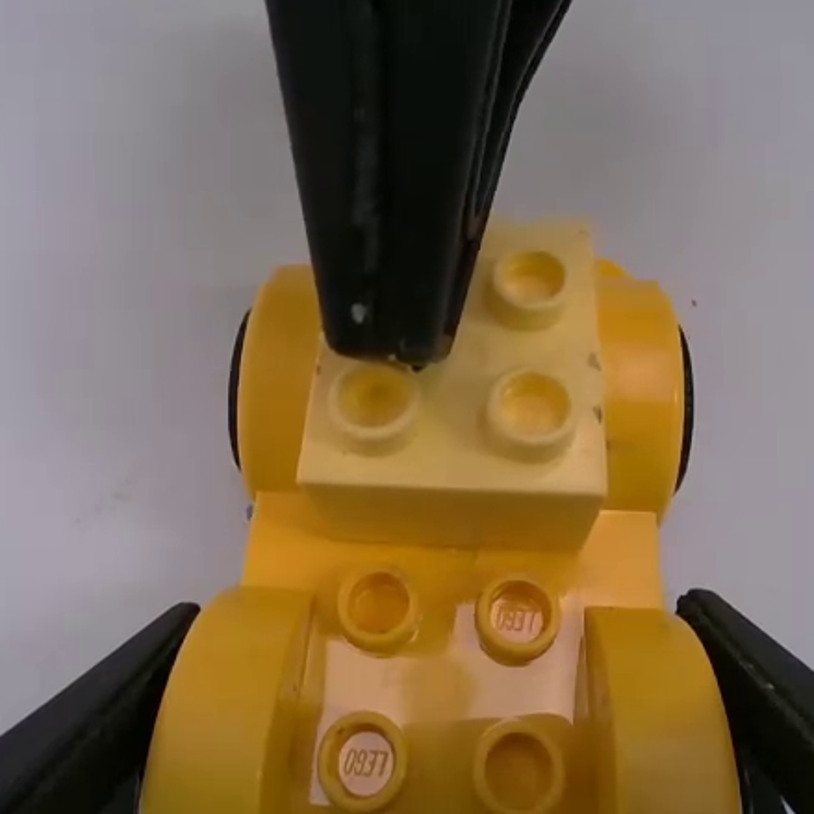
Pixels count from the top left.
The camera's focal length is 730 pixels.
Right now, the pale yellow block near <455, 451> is 3.2cm from the gripper tips.
